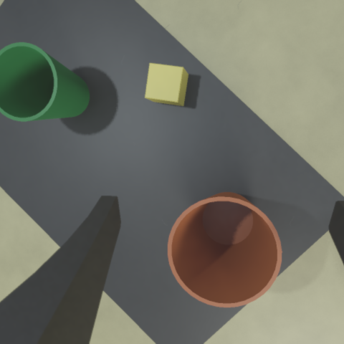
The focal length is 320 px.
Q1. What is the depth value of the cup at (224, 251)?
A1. About 31.4 centimeters.

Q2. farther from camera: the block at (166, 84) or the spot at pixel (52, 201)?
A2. The spot at pixel (52, 201).

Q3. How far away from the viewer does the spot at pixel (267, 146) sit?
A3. About 31.4 centimeters.

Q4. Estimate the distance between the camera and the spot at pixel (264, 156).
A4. About 31.6 centimeters.

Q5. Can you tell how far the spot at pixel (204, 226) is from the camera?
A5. About 33.1 centimeters.

